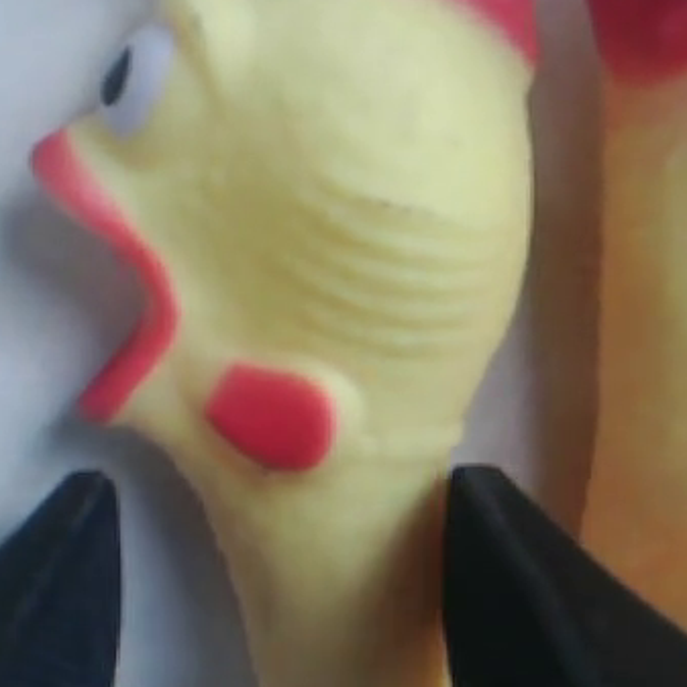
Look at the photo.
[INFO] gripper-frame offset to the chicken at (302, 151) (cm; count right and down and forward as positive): 0, -5, 0
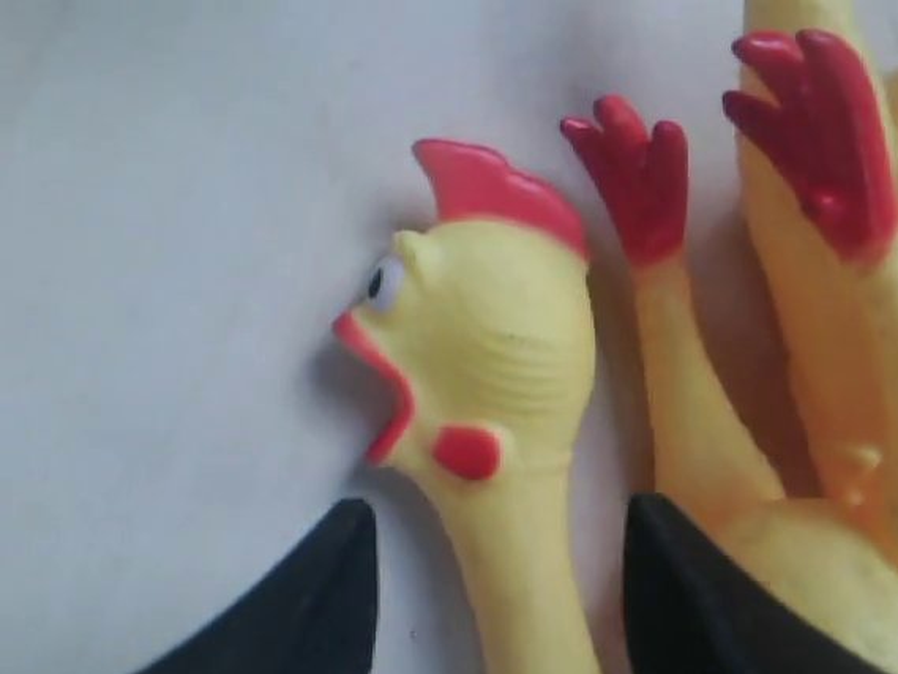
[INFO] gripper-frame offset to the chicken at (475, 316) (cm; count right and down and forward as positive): 0, -2, 5
